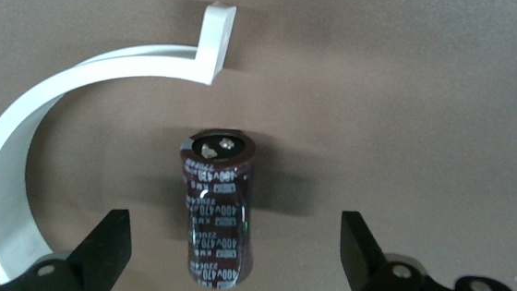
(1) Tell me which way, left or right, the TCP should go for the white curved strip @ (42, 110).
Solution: left
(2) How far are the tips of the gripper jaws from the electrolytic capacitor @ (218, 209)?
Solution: ~3.4 cm
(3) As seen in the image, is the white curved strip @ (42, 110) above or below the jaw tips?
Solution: above
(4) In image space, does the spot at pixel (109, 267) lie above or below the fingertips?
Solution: below
